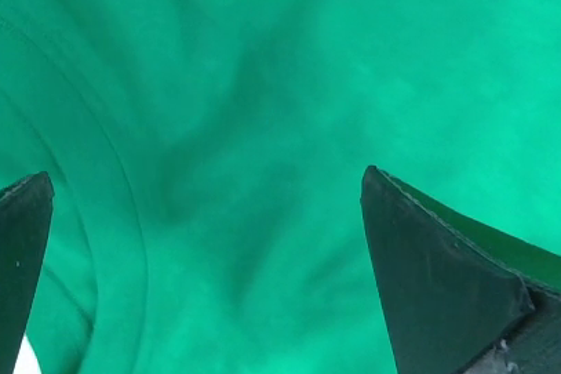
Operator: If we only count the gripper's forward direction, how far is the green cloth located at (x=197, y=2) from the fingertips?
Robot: 4.6 centimeters
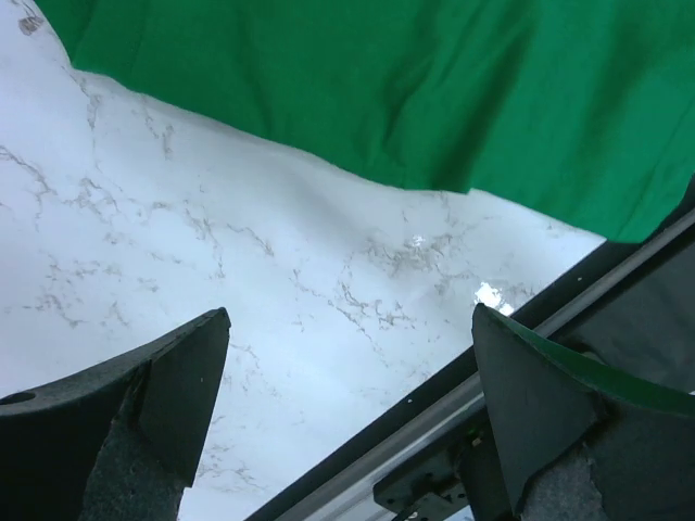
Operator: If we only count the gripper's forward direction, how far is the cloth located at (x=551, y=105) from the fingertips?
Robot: 10.7 centimeters
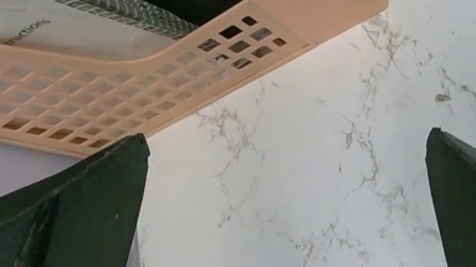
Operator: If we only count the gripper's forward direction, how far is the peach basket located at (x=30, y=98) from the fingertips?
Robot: 14.3 centimeters
